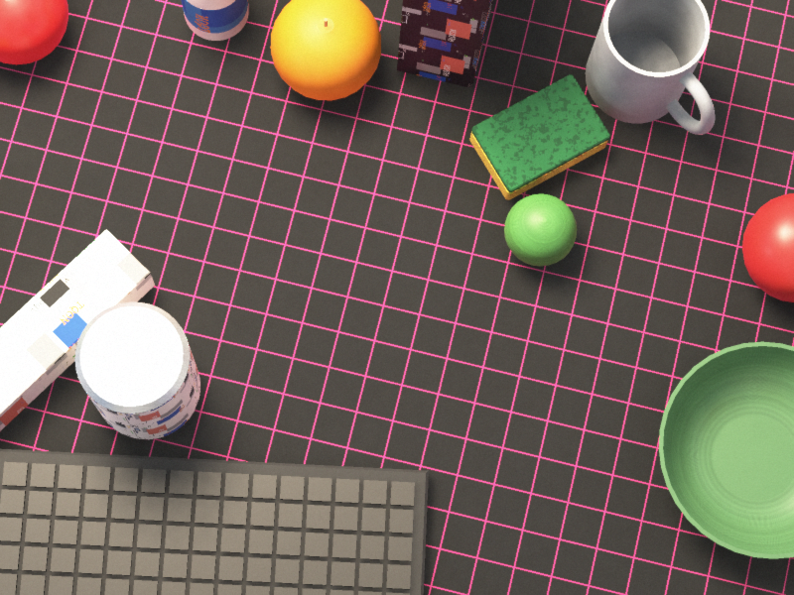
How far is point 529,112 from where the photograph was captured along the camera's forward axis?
134.7cm

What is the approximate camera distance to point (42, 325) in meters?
1.29

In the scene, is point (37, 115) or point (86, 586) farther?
point (37, 115)

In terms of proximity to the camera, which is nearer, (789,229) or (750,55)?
(789,229)

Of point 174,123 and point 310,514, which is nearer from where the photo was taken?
point 310,514

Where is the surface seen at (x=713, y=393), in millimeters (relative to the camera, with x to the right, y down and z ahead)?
(222, 67, 1314)

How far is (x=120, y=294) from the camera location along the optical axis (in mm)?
1294

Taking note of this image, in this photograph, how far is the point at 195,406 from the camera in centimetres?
130.2

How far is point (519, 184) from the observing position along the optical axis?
52.51 inches

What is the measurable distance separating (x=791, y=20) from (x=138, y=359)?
557 millimetres

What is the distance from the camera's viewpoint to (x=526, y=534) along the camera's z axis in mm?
1300

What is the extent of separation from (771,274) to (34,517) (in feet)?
1.75

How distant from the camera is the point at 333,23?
1.31 meters

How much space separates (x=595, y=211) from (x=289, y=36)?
0.835ft

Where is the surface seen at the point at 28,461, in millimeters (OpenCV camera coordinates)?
(-254, 113, 1287)

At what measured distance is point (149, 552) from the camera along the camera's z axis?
1.27 metres

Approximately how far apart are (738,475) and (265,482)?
331 millimetres
